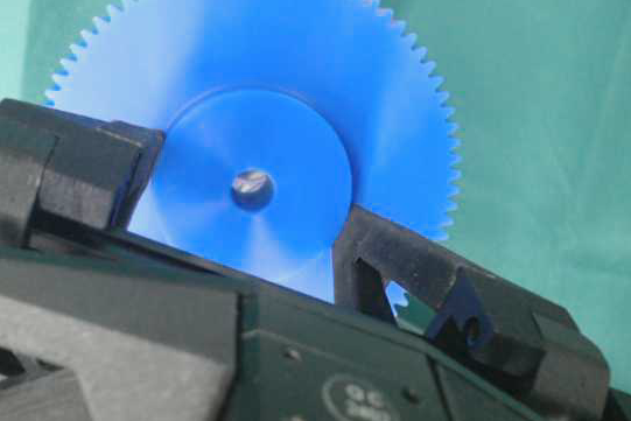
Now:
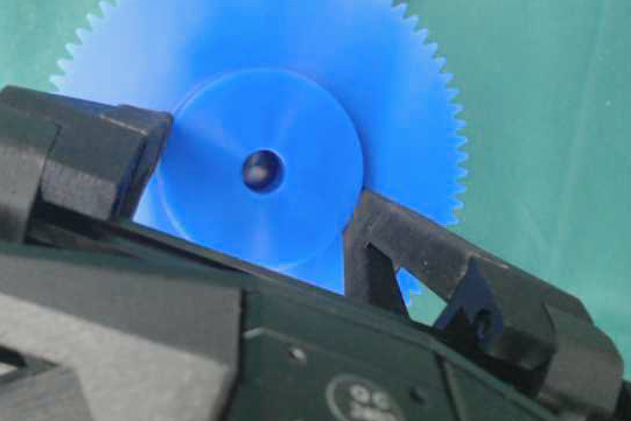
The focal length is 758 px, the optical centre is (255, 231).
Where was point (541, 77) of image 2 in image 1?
[576, 16]
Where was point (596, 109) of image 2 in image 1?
[628, 47]
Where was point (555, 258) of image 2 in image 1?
[581, 193]
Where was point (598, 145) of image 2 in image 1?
[628, 83]
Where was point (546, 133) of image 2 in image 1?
[578, 72]
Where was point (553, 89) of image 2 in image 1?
[587, 28]
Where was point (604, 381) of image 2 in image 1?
moved
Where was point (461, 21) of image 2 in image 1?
out of view
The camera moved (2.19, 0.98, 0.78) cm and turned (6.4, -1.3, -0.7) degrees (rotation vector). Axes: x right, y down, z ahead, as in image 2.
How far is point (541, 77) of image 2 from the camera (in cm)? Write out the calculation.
Match in image 1: (576, 16)
Lens distortion: small
Corrected for the turn = (576, 16) rotated by (-6.4, 1.3, 0.7) degrees = (590, 107)
Shift in x = 590 − 541 = 49 px
Pixels from centre = 590 − 255 = 335 px
Depth = (focal length × move right − pixels from centre × move ahead) / shift = (758 × 2.19 − 335 × 0.78) / 49 = (1660.02 − 261.3) / 49 = 1398.72 / 49 = 28.5 cm
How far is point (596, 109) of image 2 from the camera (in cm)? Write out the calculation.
Match in image 1: (628, 47)
Lens distortion: small
Corrected for the turn = (628, 47) rotated by (-6.4, 1.3, 0.7) degrees = (643, 138)
Shift in x = 643 − 596 = 47 px
Pixels from centre = 643 − 255 = 388 px
Depth = (focal length × move right − pixels from centre × move ahead) / shift = (758 × 2.19 − 388 × 0.78) / 47 = (1660.02 − 302.64) / 47 = 1357.38 / 47 = 28.9 cm
